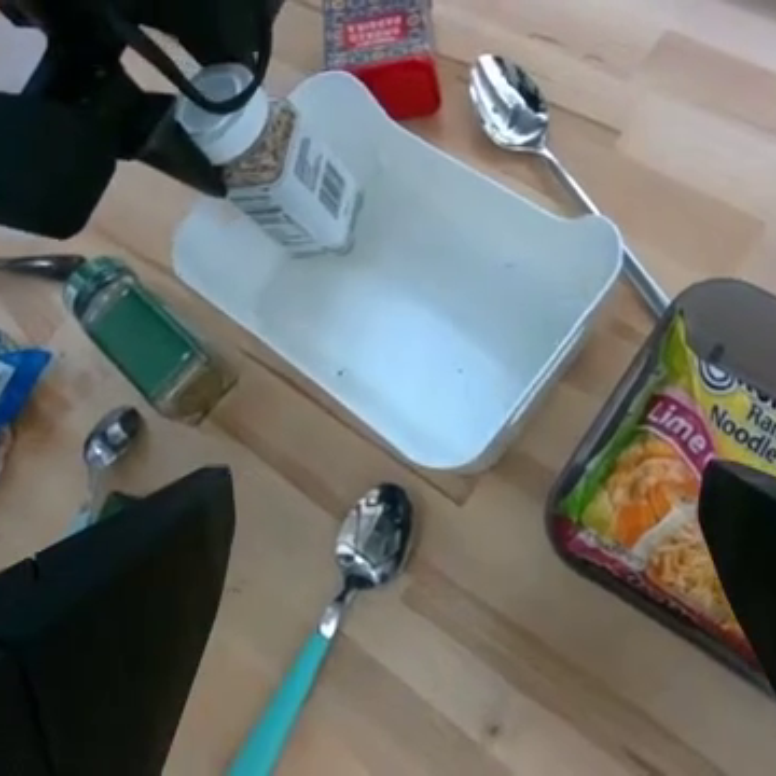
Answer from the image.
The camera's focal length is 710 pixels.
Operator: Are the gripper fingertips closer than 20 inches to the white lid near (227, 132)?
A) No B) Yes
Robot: B
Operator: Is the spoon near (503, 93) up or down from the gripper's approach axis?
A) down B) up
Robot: B
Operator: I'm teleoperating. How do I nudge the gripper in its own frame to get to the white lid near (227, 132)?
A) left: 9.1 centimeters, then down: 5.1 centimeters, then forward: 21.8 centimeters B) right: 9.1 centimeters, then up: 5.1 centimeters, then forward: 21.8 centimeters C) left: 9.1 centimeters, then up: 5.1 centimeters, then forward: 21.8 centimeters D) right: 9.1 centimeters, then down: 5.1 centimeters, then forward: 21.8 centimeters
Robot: C
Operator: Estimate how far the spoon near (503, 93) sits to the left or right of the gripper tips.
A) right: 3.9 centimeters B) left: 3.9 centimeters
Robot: A
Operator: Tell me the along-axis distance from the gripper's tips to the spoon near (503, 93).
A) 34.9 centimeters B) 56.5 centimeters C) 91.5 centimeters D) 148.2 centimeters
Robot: A
